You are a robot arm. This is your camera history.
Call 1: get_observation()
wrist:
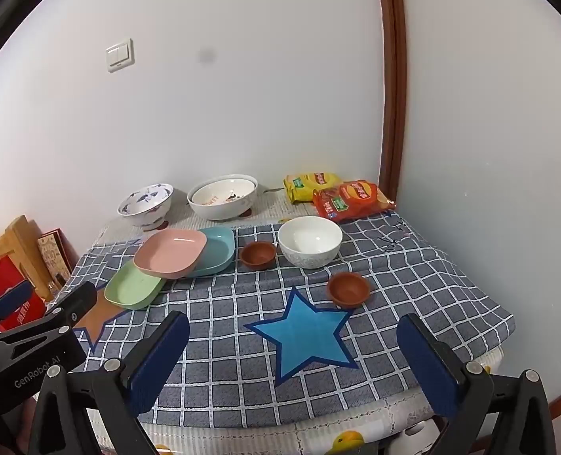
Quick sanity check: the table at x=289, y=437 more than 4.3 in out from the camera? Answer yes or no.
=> yes
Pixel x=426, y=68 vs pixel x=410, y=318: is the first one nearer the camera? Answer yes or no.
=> no
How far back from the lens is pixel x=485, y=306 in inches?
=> about 13.2 in
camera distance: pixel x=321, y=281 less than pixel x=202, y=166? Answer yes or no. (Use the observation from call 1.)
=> yes
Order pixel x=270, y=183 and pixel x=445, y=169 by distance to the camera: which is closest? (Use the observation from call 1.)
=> pixel x=445, y=169
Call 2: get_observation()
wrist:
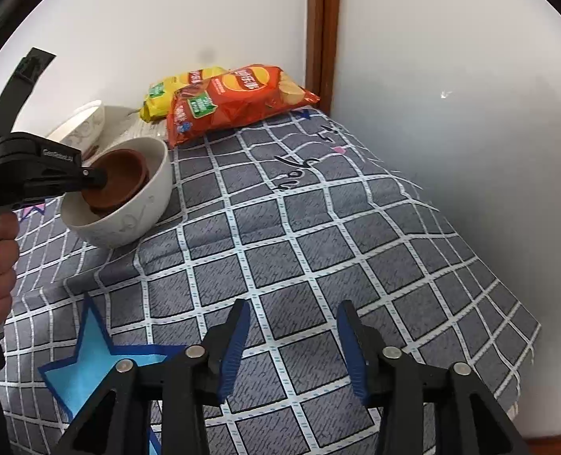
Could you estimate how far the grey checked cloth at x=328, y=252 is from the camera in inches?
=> about 7.4 in
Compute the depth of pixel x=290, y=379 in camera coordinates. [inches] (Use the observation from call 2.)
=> about 5.1 in
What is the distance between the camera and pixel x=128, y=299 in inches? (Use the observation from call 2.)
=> about 6.5 in
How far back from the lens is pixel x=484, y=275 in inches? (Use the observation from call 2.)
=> about 7.5 in
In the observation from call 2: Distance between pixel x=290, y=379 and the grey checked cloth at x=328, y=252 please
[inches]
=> about 3.9 in
